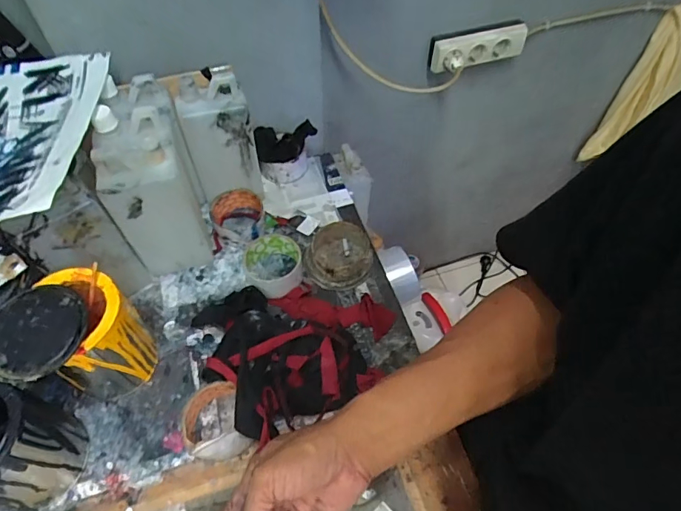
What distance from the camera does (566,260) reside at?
0.344 metres

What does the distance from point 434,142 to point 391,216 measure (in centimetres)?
29.3

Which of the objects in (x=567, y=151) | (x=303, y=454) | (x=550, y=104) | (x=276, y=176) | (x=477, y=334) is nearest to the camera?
(x=303, y=454)

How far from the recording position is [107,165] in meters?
0.510

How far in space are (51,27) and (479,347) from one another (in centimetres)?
64.1

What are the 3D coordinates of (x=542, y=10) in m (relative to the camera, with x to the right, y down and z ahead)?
(0.384, -0.468, 0.853)

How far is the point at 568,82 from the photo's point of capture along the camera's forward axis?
106.1 centimetres

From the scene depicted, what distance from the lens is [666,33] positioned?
1.014 metres

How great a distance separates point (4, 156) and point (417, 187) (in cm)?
95.8

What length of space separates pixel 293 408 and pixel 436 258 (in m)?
1.059

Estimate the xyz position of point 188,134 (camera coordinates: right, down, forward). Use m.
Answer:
(-0.209, -0.166, 0.615)

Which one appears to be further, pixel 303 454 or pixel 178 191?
pixel 178 191

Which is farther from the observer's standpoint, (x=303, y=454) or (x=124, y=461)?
(x=124, y=461)

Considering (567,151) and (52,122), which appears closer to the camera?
(52,122)

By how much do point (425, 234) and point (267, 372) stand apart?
953 mm

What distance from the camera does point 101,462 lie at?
0.524 meters

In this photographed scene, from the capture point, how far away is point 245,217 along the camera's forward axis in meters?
0.719

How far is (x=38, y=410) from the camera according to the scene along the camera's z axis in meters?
0.472

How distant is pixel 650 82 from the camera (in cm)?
107.5

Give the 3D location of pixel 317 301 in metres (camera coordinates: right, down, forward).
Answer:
(-0.033, 0.065, 0.635)

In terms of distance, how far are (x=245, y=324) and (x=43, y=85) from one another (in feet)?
1.282

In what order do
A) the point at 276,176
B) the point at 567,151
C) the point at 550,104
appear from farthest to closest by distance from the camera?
the point at 567,151 → the point at 550,104 → the point at 276,176

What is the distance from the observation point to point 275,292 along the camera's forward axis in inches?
24.75
